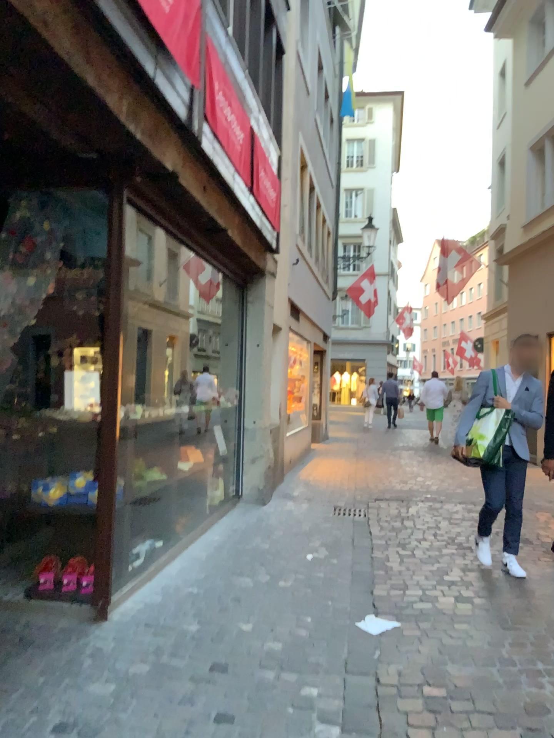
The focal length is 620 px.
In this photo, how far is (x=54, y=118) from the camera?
2.81m

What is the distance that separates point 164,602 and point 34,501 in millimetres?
975

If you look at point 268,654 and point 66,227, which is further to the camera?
point 66,227

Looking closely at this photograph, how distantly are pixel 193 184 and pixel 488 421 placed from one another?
2.65 metres

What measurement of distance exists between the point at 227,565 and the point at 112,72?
3332mm

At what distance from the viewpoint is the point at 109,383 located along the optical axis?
342 centimetres

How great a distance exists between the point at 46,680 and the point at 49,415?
1.53 metres

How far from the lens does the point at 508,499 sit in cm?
449

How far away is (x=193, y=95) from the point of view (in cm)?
359

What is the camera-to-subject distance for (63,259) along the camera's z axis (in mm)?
4277

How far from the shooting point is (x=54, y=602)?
3568 mm

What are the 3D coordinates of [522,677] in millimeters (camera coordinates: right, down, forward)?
(1137, 1462, 2854)

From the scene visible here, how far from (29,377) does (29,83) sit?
6.49ft

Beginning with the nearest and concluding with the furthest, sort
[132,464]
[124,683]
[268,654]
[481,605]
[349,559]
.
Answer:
[124,683], [268,654], [481,605], [132,464], [349,559]

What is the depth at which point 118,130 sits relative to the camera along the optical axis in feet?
9.98

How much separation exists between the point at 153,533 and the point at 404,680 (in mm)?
2339

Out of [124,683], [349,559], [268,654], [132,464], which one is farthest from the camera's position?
[349,559]

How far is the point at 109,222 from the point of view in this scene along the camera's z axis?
3.43 m

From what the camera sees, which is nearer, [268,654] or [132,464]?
[268,654]

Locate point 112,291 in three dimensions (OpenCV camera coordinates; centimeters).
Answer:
(-90, -39, 342)

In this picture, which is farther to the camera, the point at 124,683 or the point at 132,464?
the point at 132,464

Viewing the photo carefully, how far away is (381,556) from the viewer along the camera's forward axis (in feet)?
16.0

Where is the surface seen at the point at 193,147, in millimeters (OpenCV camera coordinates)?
(-532, -1379, 3982)
